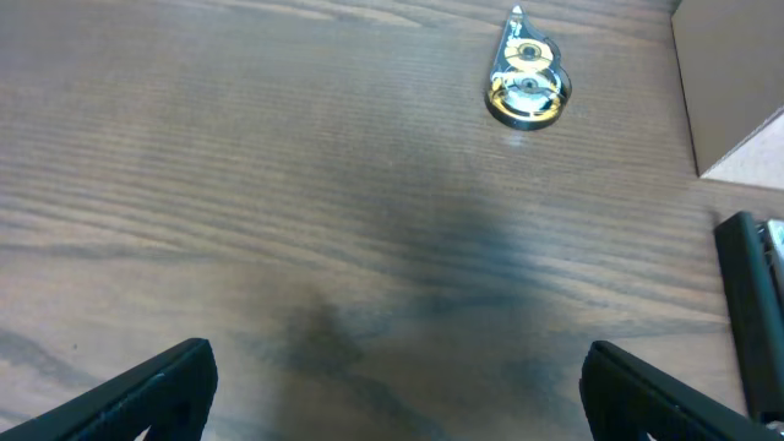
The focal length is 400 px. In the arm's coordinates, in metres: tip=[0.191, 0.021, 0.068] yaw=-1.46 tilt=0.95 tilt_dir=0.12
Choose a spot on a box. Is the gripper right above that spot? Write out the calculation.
Box: at (728, 31)
Where the gripper would land: (393, 392)
Error right in the image ~ 0.173 m
Error up in the image ~ 0.169 m
Image right, in the arm's axes = (cos(yaw), sin(yaw)) = (cos(-1.46), sin(-1.46)) = (0.111, -0.994)
Image up, in the arm's axes = (-sin(yaw), cos(yaw)) = (0.994, 0.111)
Move = error right * image right + error up * image up = 0.173 * (0.111, -0.994) + 0.169 * (0.994, 0.111) = (0.187, -0.153) m
Goal = tip + move = (0.191, 0.021) + (0.187, -0.153) = (0.378, -0.132) m
Length of the move = sqrt(0.187**2 + (-0.153)**2) = 0.242 m
Lined up (within 0.02 m)? 0.242 >= 0.02, so no
